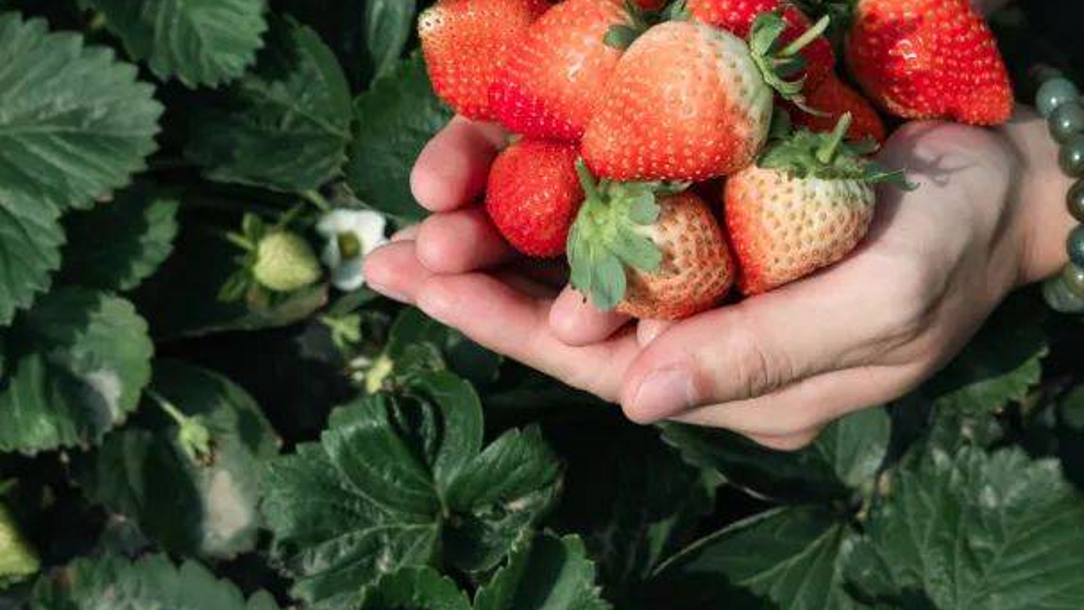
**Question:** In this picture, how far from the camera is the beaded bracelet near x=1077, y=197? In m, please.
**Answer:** 0.587 m, roughly.

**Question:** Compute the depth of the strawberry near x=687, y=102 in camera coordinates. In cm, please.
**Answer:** It's roughly 51.4 cm from the lens.

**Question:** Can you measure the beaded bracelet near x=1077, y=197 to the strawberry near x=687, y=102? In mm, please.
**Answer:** 125 mm

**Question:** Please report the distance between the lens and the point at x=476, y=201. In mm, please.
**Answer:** The point at x=476, y=201 sits about 577 mm away.

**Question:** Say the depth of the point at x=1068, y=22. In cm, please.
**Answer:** 74.4 cm.

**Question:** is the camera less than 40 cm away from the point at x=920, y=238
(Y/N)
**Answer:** N.

